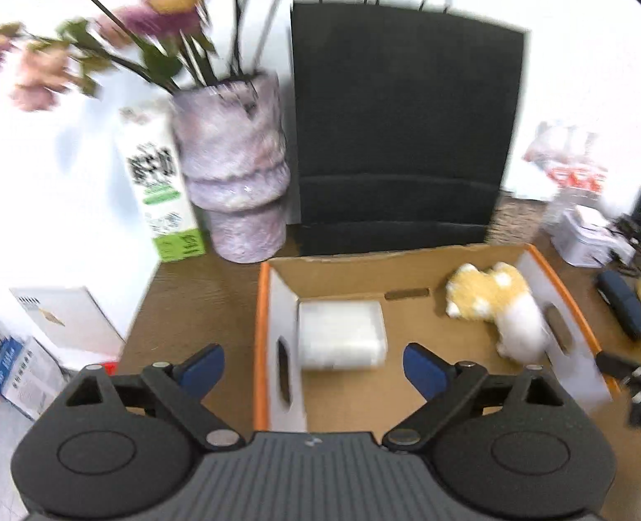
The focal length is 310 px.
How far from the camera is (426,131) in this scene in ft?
0.97

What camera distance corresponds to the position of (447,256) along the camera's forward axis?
329 mm

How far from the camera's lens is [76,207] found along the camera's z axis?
46.6 cm

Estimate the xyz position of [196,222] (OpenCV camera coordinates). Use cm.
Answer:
(-17.2, -5.4, 40.5)

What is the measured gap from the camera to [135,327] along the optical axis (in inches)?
13.27

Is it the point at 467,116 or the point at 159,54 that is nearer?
the point at 159,54

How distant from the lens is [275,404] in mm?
215

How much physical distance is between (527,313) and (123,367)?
0.46 m

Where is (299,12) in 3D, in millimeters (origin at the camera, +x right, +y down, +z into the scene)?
(-18, -233, 221)

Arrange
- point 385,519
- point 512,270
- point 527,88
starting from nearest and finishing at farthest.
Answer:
point 385,519
point 512,270
point 527,88

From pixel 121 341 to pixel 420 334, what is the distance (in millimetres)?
852

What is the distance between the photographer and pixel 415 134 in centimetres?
30.0

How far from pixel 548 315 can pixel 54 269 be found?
987 millimetres

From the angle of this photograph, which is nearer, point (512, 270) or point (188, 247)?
point (512, 270)

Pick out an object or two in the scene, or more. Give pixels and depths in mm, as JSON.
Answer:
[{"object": "tabletop", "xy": [193, 292], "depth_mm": 380}, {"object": "plush", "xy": [494, 303], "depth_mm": 300}, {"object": "white pack", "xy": [342, 336], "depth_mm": 287}, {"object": "black bag", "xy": [405, 118], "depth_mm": 290}, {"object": "carton", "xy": [160, 180], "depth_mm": 346}, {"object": "box", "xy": [400, 257], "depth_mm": 326}]

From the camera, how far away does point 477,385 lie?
0.08 meters

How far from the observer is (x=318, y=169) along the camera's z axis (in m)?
0.33

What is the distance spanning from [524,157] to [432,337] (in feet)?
1.15
